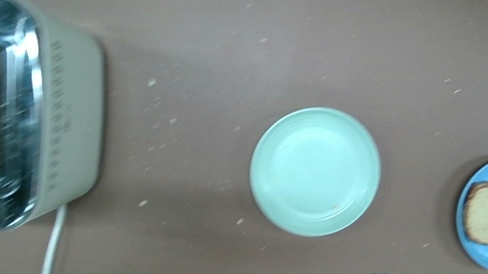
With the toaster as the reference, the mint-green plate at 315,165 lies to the right in the picture.
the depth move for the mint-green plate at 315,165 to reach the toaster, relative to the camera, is closer
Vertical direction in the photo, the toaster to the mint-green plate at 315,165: down.
